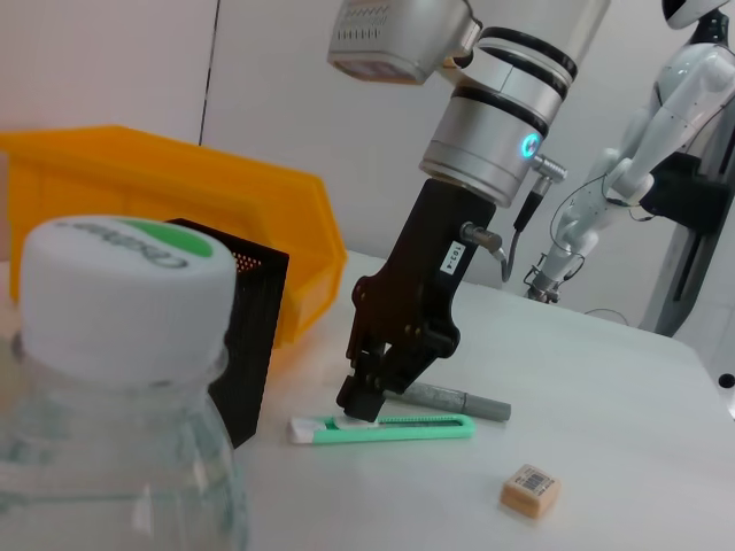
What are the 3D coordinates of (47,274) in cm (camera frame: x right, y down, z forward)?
(-4.4, -0.1, 10.0)

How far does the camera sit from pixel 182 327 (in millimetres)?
105

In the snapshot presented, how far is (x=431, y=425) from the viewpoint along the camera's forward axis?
438 millimetres

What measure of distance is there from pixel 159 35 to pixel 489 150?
1.504 ft

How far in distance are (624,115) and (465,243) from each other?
1873mm

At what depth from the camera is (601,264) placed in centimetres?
214.3

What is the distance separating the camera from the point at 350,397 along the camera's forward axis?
0.406 meters

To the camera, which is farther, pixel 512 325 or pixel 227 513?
pixel 512 325

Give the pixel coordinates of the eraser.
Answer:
(531,490)

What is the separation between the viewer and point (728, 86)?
1657mm

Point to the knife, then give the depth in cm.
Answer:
(401, 426), 42.8 cm

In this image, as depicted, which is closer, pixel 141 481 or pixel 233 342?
pixel 141 481

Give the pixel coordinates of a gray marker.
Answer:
(454,400)

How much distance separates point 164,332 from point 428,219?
0.917ft

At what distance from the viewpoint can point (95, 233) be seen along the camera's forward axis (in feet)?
0.362

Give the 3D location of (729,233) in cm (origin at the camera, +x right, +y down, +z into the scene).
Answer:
(93.2, -11.4, 178.2)

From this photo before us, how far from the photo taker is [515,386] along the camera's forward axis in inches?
21.27

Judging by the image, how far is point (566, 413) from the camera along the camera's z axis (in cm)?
51.4

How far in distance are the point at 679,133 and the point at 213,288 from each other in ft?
5.926
